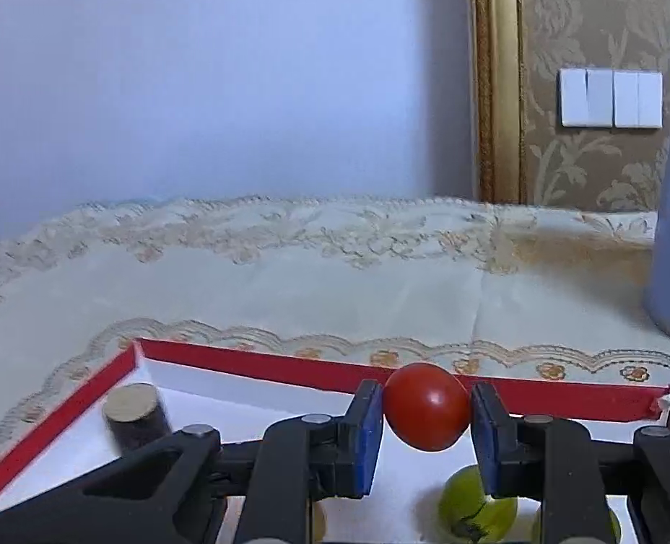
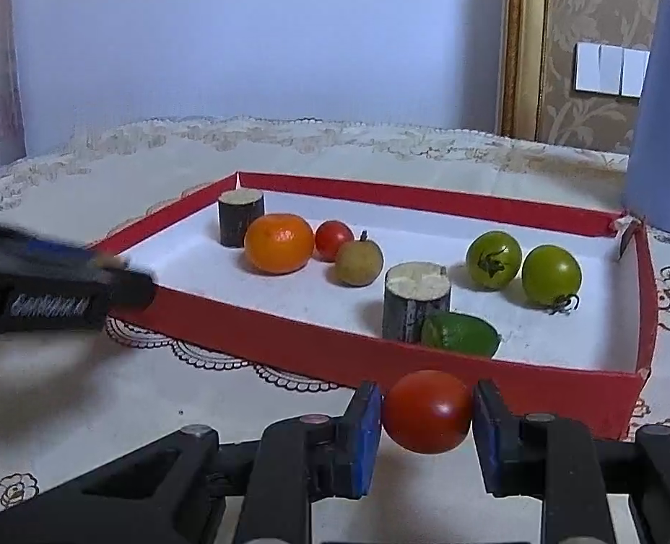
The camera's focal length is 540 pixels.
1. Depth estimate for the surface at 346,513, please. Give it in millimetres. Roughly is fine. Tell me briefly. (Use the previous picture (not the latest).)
Roughly 225 millimeters.
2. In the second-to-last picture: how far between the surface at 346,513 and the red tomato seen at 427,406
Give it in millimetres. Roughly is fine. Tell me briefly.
Just about 119 millimeters.
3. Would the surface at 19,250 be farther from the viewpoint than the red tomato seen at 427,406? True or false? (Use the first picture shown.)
True.
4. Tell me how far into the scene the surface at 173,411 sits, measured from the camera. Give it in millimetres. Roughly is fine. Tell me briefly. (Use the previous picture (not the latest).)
It's roughly 307 millimeters from the lens.
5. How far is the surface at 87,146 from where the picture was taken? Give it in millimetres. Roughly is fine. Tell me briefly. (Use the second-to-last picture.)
Somewhere near 1015 millimeters.
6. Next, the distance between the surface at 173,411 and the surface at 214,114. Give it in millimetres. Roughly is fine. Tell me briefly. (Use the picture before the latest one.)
Roughly 748 millimeters in a straight line.
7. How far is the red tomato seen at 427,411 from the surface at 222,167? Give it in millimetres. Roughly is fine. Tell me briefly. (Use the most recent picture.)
approx 504 millimeters
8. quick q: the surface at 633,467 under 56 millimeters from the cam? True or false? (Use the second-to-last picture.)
False.
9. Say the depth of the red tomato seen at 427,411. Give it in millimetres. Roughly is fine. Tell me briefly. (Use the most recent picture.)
Roughly 133 millimeters.
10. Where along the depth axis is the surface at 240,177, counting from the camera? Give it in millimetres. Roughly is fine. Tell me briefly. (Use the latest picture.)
It's about 450 millimeters away.
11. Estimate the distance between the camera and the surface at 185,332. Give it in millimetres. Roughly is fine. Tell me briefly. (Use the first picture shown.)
About 404 millimeters.
